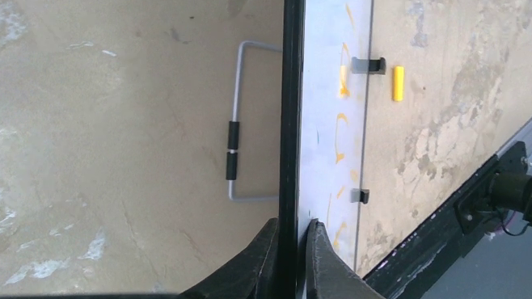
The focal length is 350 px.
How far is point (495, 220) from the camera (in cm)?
62.7
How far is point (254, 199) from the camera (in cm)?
36.2
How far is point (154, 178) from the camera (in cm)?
30.5
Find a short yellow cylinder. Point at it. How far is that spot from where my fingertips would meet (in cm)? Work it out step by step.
Where the fingertips would meet: at (294, 227), depth ≈ 14.8 cm
Short yellow cylinder: at (399, 72), depth ≈ 42.5 cm
Ahead = object depth - fingertip depth = 42.5 - 14.8 = 27.7 cm
Right of the fingertips ≈ 11.4 cm
Down from the fingertips ≈ -14.5 cm
Total distance = sqrt(ahead^2 + right^2 + down^2) = sqrt(27.7^2 + 11.4^2 + (-14.5)^2) = 33.3 cm
